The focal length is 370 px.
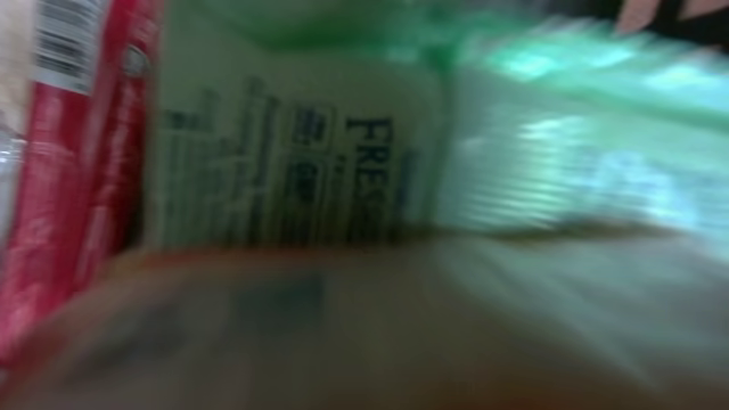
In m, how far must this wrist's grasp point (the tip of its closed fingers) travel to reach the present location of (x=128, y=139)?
0.085

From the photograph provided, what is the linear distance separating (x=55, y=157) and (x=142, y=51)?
0.037 m

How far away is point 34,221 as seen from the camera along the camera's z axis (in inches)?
3.97

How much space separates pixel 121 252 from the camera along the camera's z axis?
105 millimetres

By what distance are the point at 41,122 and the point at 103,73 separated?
21mm

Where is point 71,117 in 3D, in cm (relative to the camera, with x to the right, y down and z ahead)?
(-8.0, -2.4, 9.9)

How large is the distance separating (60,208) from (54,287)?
0.074ft

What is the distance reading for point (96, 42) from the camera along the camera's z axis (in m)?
0.097

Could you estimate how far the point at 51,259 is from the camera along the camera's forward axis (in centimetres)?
10.3

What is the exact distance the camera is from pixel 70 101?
9.9 cm

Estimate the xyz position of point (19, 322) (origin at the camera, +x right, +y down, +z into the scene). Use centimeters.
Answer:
(-9.6, 3.3, 10.2)

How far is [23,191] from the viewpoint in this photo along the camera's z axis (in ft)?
0.328

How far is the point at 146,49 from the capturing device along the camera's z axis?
3.97 inches

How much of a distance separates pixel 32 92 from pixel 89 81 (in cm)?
1.5

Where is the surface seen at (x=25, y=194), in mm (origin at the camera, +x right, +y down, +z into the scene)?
(-93, -3, 100)

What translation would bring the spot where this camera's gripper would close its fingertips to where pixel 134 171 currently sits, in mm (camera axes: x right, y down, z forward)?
(-65, -44, 11)

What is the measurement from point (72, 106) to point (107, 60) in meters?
0.016

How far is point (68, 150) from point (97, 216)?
19 millimetres

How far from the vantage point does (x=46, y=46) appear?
96 mm

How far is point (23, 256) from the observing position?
102mm
